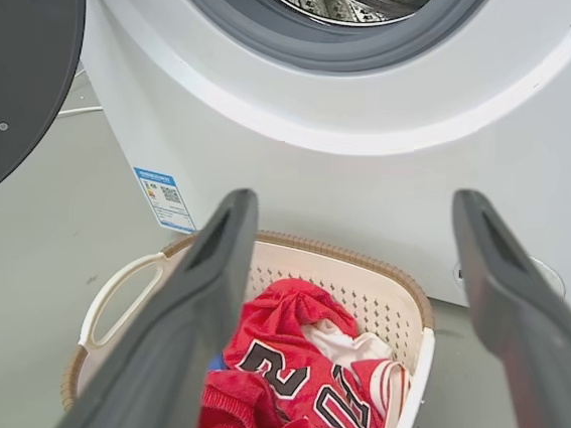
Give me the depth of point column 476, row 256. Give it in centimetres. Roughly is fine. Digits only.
9
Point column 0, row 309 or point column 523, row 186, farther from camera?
point column 0, row 309
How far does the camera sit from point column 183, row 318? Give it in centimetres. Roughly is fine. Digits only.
8
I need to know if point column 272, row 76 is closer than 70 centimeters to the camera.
yes
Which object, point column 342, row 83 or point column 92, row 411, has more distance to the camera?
point column 342, row 83
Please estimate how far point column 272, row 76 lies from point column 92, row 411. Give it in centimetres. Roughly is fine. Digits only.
45
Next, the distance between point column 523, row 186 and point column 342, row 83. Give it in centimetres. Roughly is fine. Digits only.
19
